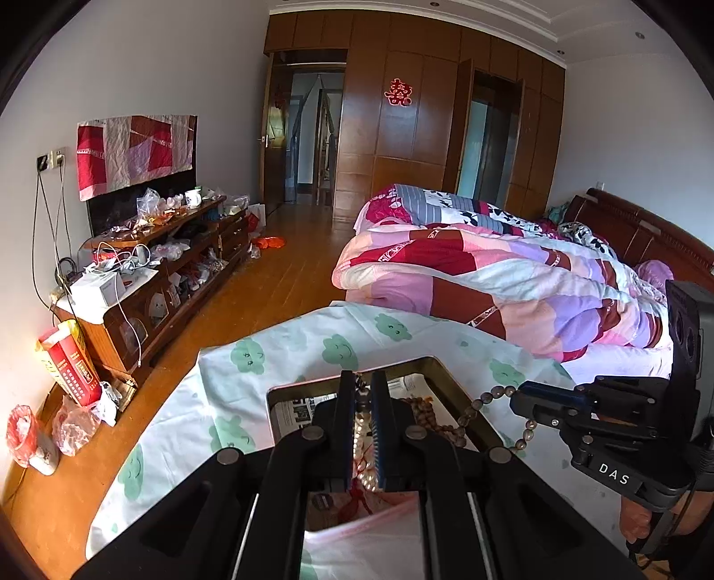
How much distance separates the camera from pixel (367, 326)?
40.5 centimeters
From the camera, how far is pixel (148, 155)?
92.6 centimeters
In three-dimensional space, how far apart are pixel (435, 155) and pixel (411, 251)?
231.9 centimeters
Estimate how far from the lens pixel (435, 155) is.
254.0 centimeters
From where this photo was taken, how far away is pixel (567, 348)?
57.2 centimeters
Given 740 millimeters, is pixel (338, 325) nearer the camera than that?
Yes
